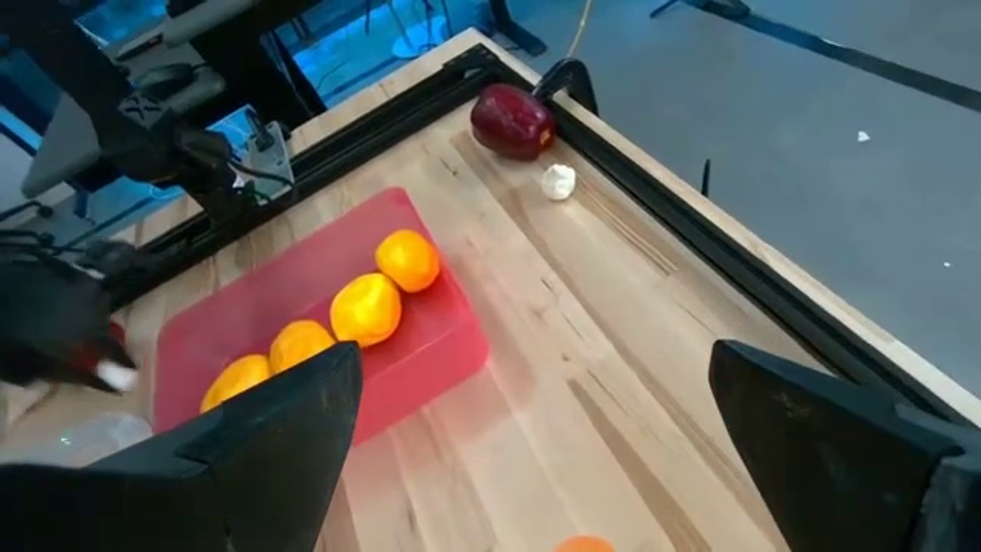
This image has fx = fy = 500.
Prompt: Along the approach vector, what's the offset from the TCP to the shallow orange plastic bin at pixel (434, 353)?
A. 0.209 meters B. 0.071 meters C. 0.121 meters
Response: A

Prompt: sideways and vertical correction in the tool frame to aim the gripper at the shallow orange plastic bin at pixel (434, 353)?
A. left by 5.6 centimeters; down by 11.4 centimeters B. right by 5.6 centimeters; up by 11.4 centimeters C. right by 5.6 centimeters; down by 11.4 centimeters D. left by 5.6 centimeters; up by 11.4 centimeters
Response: A

